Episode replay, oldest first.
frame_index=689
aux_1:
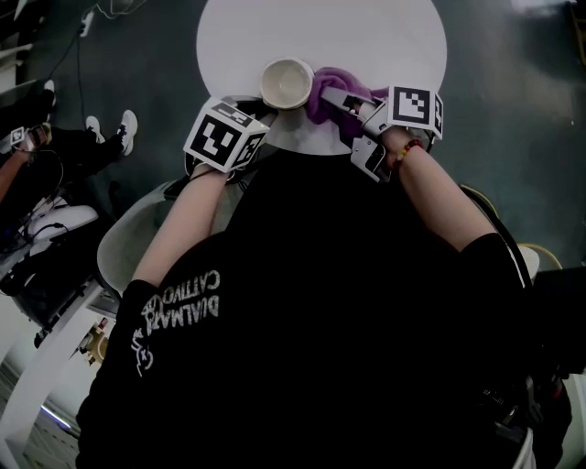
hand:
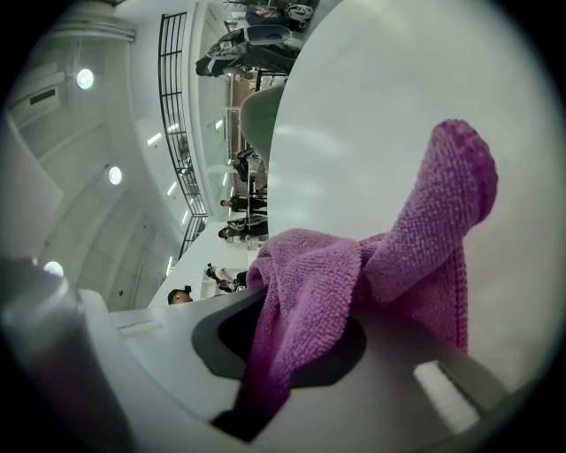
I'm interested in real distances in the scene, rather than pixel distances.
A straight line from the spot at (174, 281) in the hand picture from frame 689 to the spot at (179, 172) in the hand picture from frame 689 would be 10.7 feet long.
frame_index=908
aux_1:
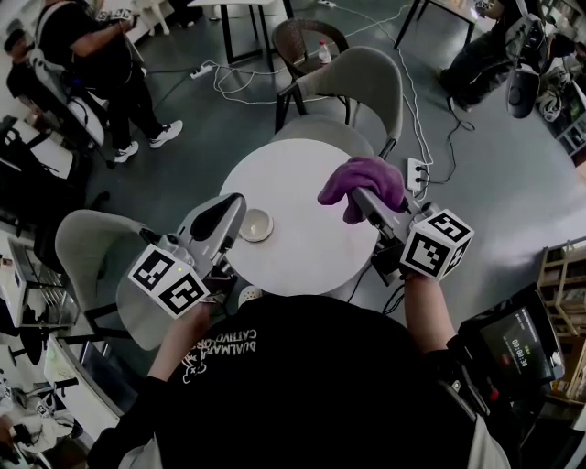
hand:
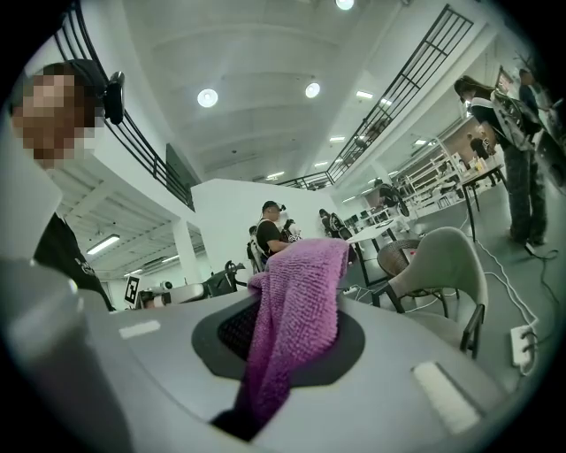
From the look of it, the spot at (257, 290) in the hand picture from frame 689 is 0.3 feet from the camera.
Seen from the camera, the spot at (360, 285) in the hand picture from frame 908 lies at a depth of 6.0 feet.
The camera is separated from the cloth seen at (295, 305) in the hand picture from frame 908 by 0.2 feet.
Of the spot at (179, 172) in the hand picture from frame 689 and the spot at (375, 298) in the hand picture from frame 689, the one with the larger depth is the spot at (179, 172) in the hand picture from frame 689.
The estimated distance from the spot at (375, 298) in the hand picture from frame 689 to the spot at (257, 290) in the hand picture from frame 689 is 0.3 feet.
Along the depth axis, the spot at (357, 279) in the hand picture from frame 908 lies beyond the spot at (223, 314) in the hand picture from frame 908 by 6.6 feet.
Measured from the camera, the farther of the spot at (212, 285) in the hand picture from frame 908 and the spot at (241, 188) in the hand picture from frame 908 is the spot at (241, 188) in the hand picture from frame 908.
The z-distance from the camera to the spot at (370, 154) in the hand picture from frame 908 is 10.5 feet.
